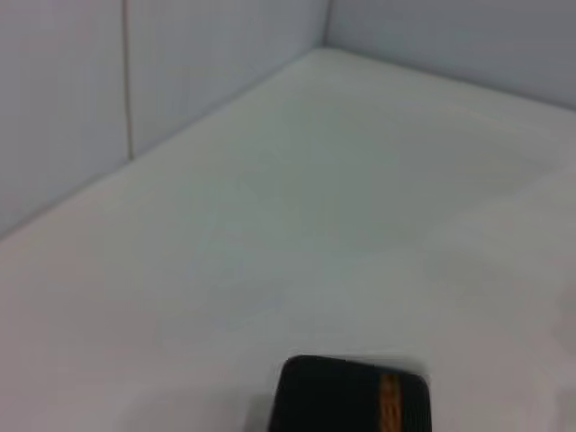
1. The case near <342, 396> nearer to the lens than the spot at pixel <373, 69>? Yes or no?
Yes
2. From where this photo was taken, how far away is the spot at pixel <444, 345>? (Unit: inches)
11.1 in from the camera.
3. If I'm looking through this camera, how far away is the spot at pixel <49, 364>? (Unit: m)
About 0.245 m.
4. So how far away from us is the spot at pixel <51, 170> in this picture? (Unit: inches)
Estimated at 12.9 in.
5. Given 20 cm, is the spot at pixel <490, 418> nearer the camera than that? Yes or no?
No
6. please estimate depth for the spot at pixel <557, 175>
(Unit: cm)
The spot at pixel <557, 175> sits about 44.9 cm away.
